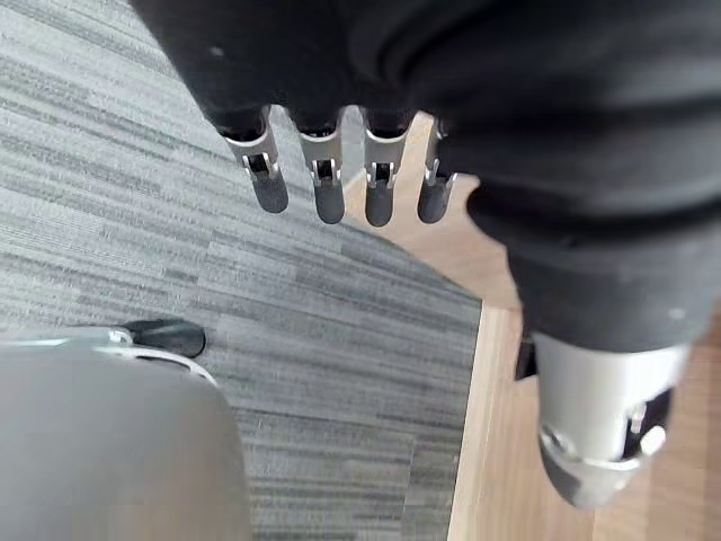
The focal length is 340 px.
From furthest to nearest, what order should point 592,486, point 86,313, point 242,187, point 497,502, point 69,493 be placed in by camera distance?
point 497,502, point 242,187, point 86,313, point 69,493, point 592,486

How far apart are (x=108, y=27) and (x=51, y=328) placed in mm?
473

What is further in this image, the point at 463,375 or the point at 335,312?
the point at 463,375

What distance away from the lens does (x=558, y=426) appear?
2.70 inches

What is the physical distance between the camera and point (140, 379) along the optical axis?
191 mm

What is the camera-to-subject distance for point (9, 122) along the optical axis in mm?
472

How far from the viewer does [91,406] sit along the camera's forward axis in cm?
15.5

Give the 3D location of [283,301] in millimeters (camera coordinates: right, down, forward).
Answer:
(-154, 38, 602)

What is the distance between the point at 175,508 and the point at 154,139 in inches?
22.81

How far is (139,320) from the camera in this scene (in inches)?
20.18

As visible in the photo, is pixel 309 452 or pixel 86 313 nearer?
pixel 86 313

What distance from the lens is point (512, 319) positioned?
0.732 meters

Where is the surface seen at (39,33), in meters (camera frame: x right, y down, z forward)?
(-0.495, -0.369, 0.498)

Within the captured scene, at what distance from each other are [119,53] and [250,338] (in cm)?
49.8

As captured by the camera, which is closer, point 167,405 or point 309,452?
point 167,405

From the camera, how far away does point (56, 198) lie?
0.487 meters

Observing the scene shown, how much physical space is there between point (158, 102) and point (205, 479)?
0.608m

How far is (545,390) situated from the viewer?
68 millimetres

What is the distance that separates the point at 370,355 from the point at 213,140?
47.4 cm

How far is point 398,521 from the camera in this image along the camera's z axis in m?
0.652

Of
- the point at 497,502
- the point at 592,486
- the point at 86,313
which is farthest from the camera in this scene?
the point at 497,502

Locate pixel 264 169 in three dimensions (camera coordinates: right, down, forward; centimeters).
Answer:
(-4.0, -4.2, 12.9)
